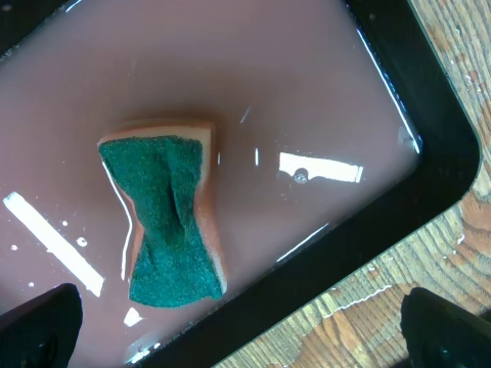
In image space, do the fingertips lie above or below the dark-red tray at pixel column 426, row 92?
The fingertips appear below the dark-red tray at pixel column 426, row 92 in the photo.

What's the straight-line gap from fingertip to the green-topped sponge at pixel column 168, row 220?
73 millimetres in a straight line.

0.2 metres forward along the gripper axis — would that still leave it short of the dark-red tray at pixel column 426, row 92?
No

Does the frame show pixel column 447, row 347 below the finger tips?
Yes.

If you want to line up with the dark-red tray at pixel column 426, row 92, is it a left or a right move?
Should be right.

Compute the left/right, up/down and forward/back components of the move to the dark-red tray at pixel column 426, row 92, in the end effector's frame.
It's 87 millimetres to the right, 43 millimetres up and 88 millimetres forward.

